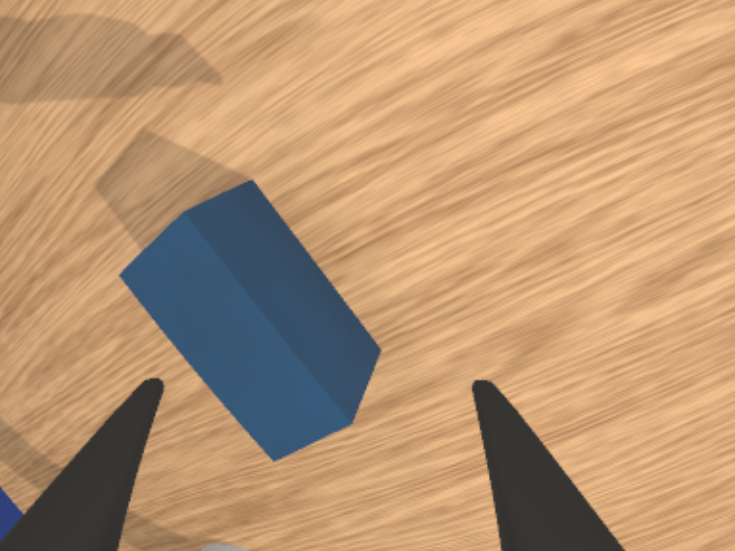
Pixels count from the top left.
Operator: Can you tell me whether the block at pixel column 256, row 319 or pixel column 164, row 507 is closer to the camera?
A. the block at pixel column 256, row 319
B. pixel column 164, row 507
Robot: A
Operator: Give me the depth of pixel column 563, row 310.
A. 288 mm
B. 494 mm
Robot: A
Operator: Distance from camera to pixel column 484, row 304 minus distance to pixel column 544, row 12: what is it?
A. 15 mm
B. 23 mm
C. 37 mm
D. 59 mm
Robot: D
Operator: What's the distance to pixel column 640, row 379 from the camera position?
A. 640 mm
B. 132 mm
C. 291 mm
Robot: C
Operator: Please estimate how far pixel column 664, row 515 lies from the block at pixel column 256, row 319.
A. 316 mm
B. 145 mm
C. 30 mm
D. 66 mm
Robot: A
